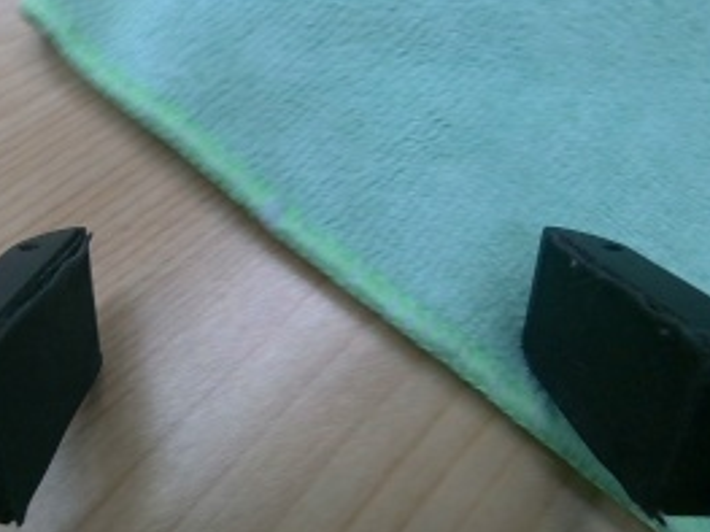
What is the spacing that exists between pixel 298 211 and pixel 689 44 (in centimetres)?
9.0

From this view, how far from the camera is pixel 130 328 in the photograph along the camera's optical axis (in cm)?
10.1

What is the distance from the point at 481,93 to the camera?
12.0 centimetres

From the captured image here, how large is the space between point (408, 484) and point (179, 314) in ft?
0.16

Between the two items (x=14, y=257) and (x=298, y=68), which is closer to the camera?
(x=14, y=257)

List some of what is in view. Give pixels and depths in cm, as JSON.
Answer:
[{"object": "cloth", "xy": [514, 82], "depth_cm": 12.3}]

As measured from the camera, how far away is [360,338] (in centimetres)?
10.6

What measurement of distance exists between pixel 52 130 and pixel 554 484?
4.57 inches

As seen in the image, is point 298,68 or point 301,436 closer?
point 301,436

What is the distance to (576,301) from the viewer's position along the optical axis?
85mm

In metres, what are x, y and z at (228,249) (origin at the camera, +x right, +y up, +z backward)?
(-0.024, 0.003, -0.110)

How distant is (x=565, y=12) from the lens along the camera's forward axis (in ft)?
0.43

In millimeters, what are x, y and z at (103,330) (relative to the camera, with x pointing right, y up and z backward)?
(-45, -12, -100)

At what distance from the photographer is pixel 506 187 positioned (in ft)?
0.36

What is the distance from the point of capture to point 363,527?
0.09 m

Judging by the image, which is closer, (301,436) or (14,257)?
(14,257)

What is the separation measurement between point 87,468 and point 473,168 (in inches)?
3.34

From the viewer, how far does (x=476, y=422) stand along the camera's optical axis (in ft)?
0.34
